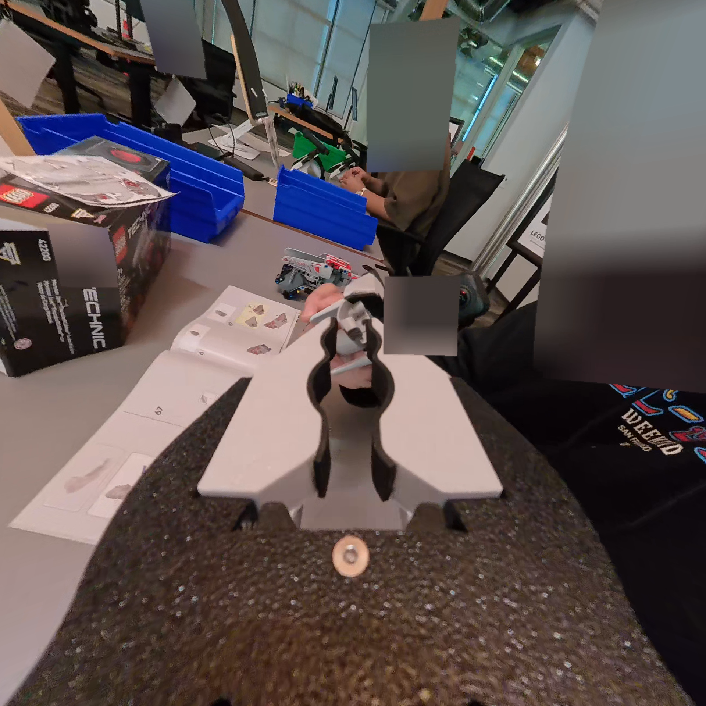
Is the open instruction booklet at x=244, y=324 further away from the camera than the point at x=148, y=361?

Yes.

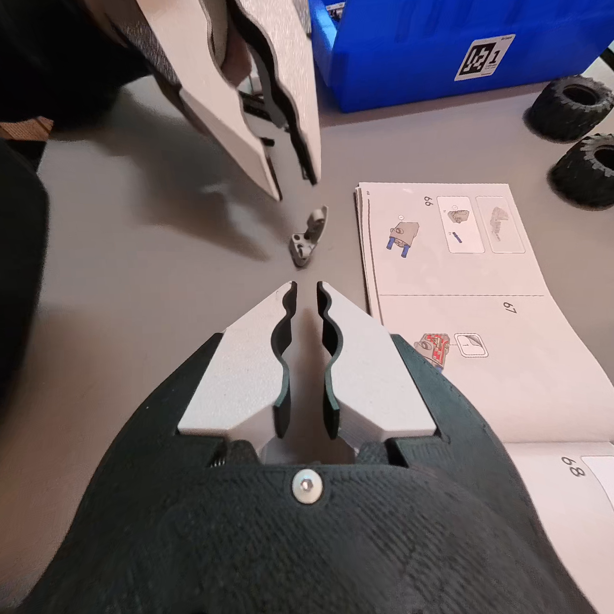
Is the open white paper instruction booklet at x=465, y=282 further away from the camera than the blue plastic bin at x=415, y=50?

No.

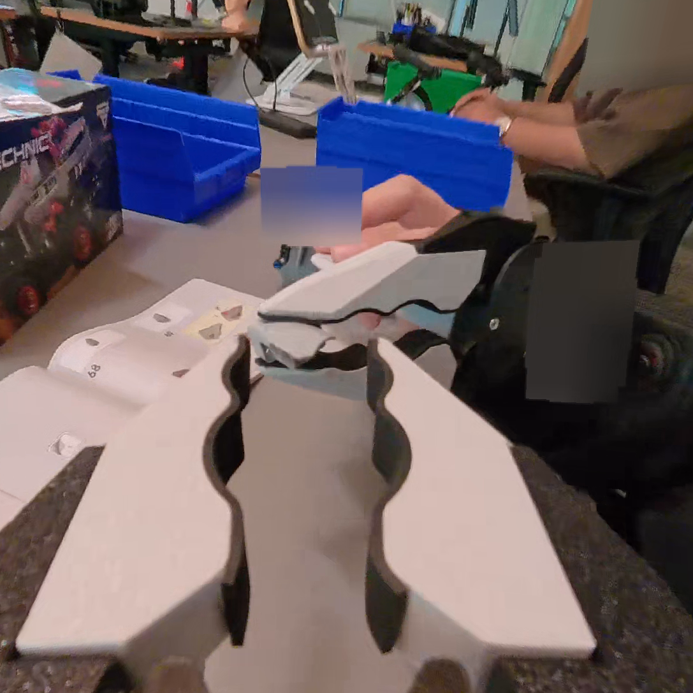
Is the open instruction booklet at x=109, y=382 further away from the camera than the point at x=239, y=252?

No.

